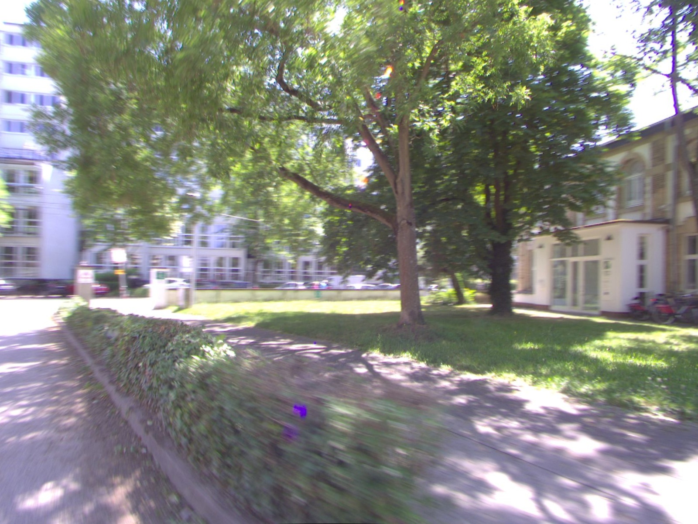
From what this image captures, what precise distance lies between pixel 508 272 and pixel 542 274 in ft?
24.0

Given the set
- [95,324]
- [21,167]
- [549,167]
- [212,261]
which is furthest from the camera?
[212,261]

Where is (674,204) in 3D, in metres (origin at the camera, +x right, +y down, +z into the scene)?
(12.80, -2.19, 17.58)

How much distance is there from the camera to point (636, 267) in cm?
1762

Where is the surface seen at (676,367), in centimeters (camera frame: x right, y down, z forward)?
(472, 147, 641)

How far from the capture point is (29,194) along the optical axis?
126 feet

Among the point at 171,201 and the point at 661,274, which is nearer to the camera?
the point at 171,201

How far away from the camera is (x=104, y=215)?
35.0 meters

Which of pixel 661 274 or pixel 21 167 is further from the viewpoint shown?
pixel 21 167

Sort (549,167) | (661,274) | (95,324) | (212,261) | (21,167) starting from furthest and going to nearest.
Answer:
(212,261), (21,167), (661,274), (549,167), (95,324)

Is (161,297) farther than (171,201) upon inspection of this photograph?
Yes

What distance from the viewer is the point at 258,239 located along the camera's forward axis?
43.7 m

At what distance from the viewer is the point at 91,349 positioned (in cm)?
751

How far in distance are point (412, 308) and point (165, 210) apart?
30.3 ft

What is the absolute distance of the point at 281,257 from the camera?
55.8 metres

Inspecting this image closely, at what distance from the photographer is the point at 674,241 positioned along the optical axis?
57.5 feet

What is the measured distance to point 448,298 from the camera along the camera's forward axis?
2543 centimetres

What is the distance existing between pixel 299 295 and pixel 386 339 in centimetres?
1579

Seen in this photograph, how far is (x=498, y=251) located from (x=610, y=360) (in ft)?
32.1

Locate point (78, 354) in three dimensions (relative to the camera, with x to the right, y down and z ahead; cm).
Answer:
(-506, 167, 773)

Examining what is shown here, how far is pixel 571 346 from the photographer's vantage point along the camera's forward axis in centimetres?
841

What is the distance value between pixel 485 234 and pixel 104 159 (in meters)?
11.0

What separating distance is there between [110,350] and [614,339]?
9.71 m
